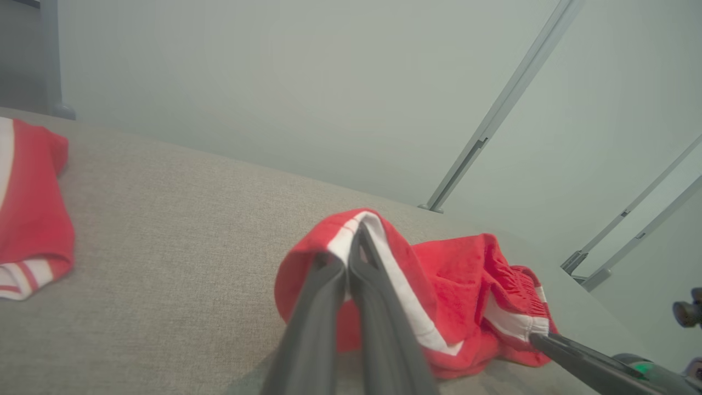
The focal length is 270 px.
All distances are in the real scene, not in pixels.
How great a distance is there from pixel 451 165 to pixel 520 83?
0.277 m

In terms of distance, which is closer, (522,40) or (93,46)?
(93,46)

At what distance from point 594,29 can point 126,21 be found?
3.410 feet

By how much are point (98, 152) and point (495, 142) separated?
0.866 meters

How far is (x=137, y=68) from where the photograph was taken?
482mm

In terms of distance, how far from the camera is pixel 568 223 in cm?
106.8

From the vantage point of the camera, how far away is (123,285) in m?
0.170

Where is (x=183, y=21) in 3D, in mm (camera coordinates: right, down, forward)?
(-284, -293, 450)

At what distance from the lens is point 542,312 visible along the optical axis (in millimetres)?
212

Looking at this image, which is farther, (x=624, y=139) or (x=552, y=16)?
(x=624, y=139)

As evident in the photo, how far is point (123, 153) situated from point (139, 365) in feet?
0.779

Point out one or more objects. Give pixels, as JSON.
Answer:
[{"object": "white-edged hem", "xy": [378, 241]}]

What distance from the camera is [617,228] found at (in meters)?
1.129

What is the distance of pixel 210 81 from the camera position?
0.524 m

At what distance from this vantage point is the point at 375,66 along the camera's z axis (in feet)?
1.907

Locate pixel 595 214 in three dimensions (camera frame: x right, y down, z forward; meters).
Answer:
(1.022, 0.098, 1.077)

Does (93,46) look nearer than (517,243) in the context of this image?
Yes

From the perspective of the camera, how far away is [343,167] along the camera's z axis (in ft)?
2.319
